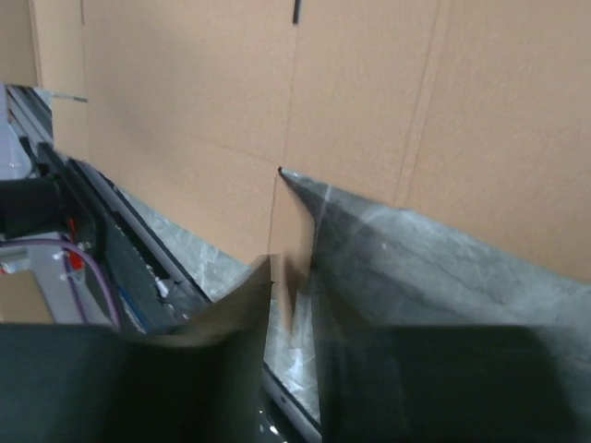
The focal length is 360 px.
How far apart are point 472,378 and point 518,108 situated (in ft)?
0.304

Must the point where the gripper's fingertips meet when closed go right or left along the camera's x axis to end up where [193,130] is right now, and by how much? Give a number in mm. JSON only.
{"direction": "left", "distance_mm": 57}

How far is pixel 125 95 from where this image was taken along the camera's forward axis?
257mm

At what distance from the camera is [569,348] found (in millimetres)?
102

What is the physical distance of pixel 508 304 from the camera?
112 mm

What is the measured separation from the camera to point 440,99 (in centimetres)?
11.2

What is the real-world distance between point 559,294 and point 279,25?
14.1 cm

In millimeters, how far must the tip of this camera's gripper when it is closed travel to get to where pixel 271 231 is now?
33

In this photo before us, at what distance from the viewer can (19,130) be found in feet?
1.775

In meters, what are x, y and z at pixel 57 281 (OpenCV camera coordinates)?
(-0.351, 0.090, 0.515)

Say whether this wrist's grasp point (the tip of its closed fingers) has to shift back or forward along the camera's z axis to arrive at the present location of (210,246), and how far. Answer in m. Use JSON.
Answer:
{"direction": "forward", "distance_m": 0.078}

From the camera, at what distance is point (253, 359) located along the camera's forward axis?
69mm

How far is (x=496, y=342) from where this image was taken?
33 millimetres

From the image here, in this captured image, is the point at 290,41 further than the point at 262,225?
No

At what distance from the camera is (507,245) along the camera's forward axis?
0.353 ft

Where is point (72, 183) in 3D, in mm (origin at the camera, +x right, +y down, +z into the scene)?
(-245, -39, 383)

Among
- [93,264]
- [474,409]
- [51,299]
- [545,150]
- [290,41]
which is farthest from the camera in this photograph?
[51,299]

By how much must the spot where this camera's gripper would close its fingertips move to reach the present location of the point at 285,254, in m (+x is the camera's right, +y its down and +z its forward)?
(-0.003, -0.002, 0.023)

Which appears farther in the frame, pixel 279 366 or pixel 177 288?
pixel 177 288

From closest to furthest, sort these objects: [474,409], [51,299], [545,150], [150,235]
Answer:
[474,409] < [545,150] < [150,235] < [51,299]

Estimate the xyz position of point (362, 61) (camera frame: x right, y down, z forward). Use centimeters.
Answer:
(2.1, -5.6, 12.8)

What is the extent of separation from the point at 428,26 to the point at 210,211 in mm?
147

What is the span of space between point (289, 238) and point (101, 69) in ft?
0.722

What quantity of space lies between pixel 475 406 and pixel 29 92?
0.611 m

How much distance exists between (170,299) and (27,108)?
1.344 feet

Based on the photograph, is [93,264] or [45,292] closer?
[93,264]

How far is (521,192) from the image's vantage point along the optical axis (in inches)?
4.00
